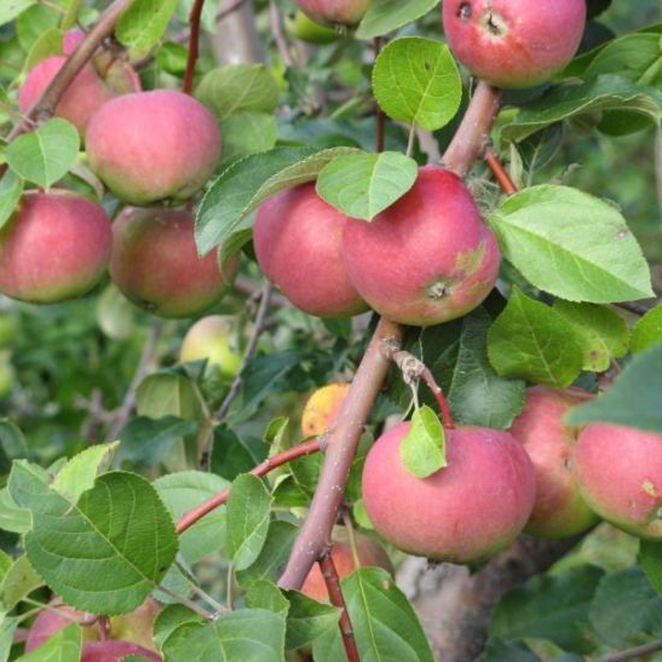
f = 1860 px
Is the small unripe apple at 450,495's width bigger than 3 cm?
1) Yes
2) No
1

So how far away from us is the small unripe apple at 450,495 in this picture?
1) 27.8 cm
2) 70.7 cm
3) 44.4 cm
2

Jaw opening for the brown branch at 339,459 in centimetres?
1.1 cm.

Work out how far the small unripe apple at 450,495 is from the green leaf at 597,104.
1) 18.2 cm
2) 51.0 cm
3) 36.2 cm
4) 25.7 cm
1

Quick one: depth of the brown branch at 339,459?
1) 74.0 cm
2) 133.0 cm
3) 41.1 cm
1

